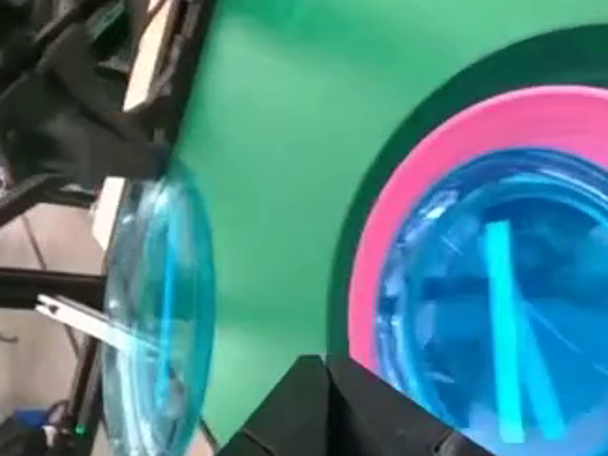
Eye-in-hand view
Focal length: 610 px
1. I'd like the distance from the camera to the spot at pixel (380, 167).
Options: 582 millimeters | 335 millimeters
335 millimeters
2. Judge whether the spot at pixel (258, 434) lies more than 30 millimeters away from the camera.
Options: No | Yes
Yes
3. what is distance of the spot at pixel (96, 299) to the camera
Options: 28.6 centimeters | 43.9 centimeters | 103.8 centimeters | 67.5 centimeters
67.5 centimeters
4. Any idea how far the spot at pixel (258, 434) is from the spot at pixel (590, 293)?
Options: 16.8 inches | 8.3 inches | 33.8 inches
8.3 inches
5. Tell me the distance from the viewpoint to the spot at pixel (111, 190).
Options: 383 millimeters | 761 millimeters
761 millimeters
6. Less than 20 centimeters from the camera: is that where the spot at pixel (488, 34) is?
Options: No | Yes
No
